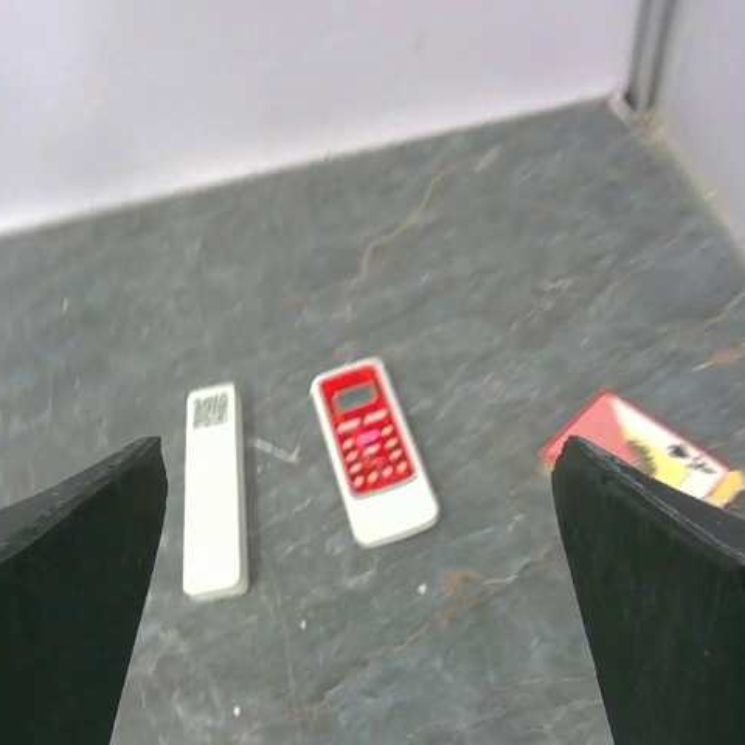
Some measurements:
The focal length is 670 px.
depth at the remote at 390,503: 411 mm.
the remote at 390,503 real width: 53 mm.
